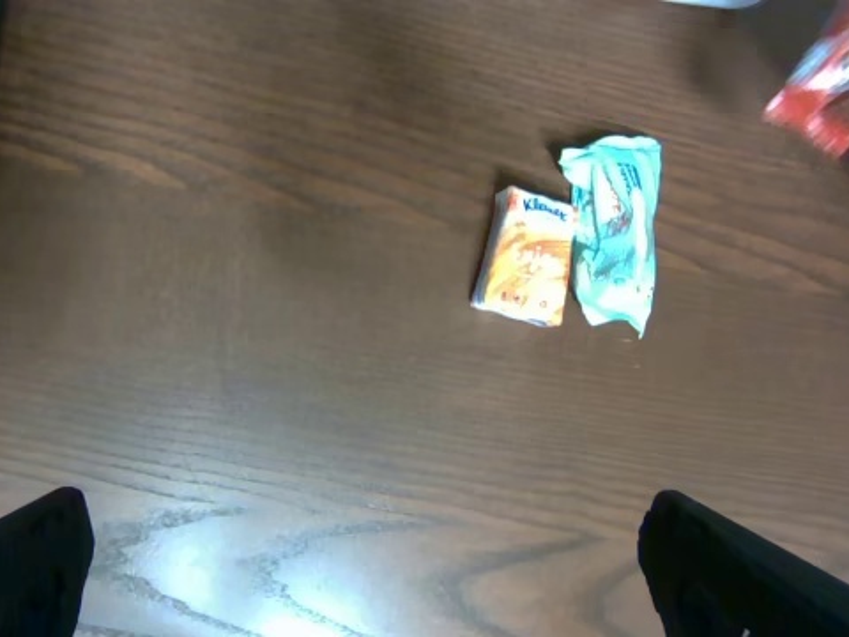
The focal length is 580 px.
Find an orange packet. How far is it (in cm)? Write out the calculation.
Position in the image: (524, 275)
Edges: (514, 319), (543, 197)
Size in the image = sqrt((543 - 514)**2 + (319 - 197)**2) = 125 px
Real size ~ 7.3 cm
Distance from the camera = focal length * real size / size in the image = 580 * 7.3 / 125 = 33.9 cm
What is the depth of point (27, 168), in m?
0.329
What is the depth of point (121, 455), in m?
0.328
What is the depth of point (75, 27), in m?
0.337
